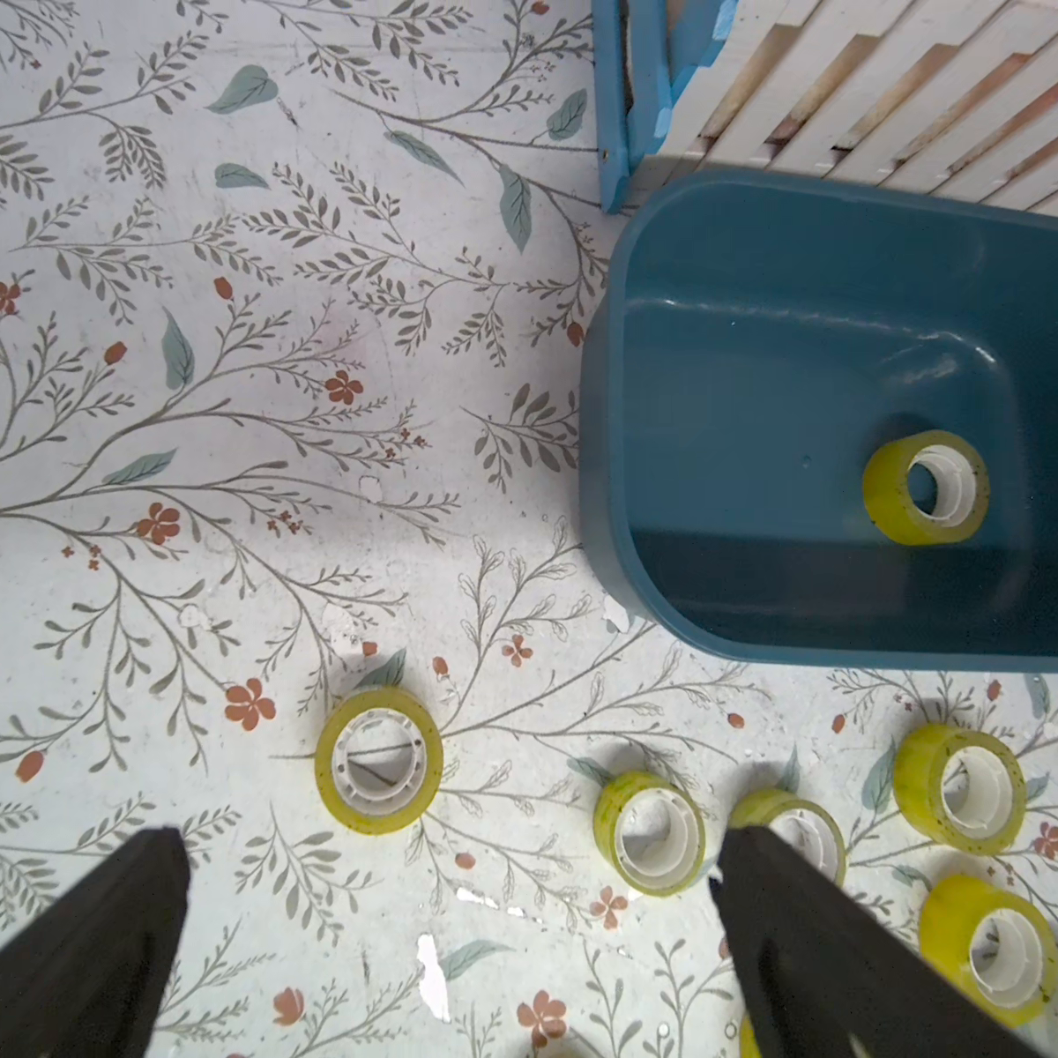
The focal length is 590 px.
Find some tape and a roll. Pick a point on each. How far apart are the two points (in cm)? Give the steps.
Tape: pixel (935, 450), depth: about 26.9 cm
Roll: pixel (977, 824), depth: about 25.2 cm
Difference across the image: about 15.1 cm
Depth difference = 26.9 - 25.2 = 1.7 cm
Total distance = sqrt(difference across the image^2 + depth difference^2) = sqrt(15.1^2 + 1.7^2) = 15.2 cm
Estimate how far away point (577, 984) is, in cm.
23.5
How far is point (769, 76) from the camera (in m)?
0.231
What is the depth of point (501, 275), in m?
0.271
